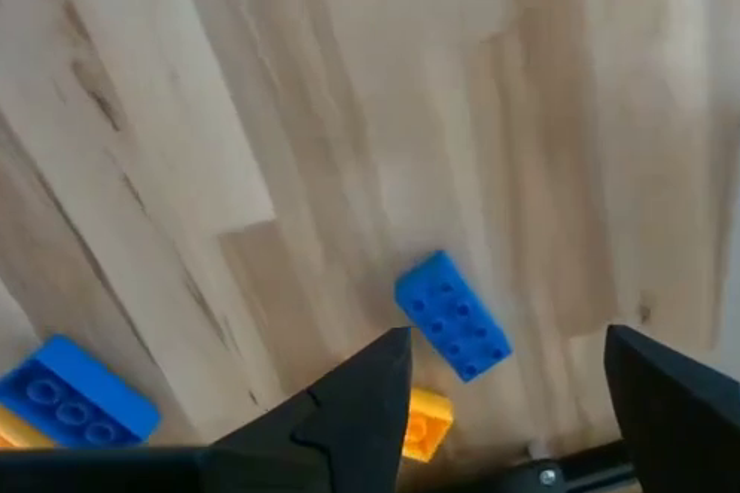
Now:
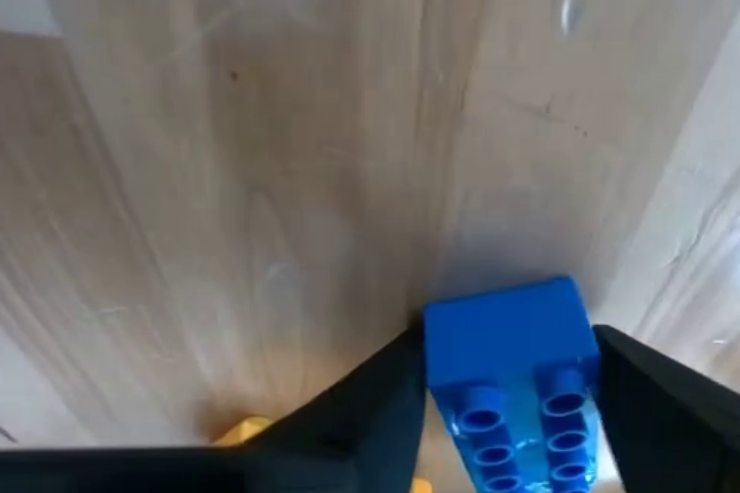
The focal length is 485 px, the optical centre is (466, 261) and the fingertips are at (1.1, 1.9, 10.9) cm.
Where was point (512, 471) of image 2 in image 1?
[453, 339]
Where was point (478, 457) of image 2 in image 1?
[430, 330]
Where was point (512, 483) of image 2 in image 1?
[458, 348]
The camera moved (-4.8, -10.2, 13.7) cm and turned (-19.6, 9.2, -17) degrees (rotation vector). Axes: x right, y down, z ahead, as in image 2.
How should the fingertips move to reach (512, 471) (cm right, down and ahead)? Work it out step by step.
In image 1: (453, 339)
Lens distortion: small
Corrected for the turn = (453, 339) rotated by (19.6, -9.2, 17) degrees = (376, 154)
Parallax in y = 154 - 471 = -317 px
Pixels from centre = 154 - 261 = -107 px
Depth = (focal length · move down - pixels from centre · move ahead) / parallax = (485 · (-10.2) - (-107) · 13.7) / (-317) = (-4947 - (-1465.9)) / (-317) = -3481.1 / (-317) = 11.0 cm
Right of the camera = (x - centre x) · depth / focal length = (512 - 466) · 11.0 / 485 = 1.0 cm
Down from the camera = (y - centre y) · depth / focal length = (471 - 261) · 11.0 / 485 = 4.8 cm
From the fingertips = (right, down, depth) - fingertips = (1.0, 4.8, 11.0) - (1.1, 1.9, 10.9) = (-0.1, 2.9, 0.1) cm
Between the fingers? no
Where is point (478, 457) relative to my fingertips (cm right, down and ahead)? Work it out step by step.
In image 1: (430, 330)
Lens distortion: small
Corrected for the turn = (430, 330) rotated by (19.6, -9.2, 17) degrees = (355, 138)
Parallax in y = 138 - 457 = -319 px
Pixels from centre = 138 - 261 = -123 px
Depth = (focal length · move down - pixels from centre · move ahead) / parallax = (485 · (-10.2) - (-123) · 13.7) / (-319) = (-4947 - (-1685.1)) / (-319) = -3261.9 / (-319) = 10.2 cm
Right of the camera = (x - centre x) · depth / focal length = (478 - 466) · 10.2 / 485 = 0.3 cm
Down from the camera = (y - centre y) · depth / focal length = (457 - 261) · 10.2 / 485 = 4.1 cm
From the fingertips = (right, down, depth) - fingertips = (0.3, 4.1, 10.2) - (1.1, 1.9, 10.9) = (-0.8, 2.2, -0.7) cm
Between the fingers? no
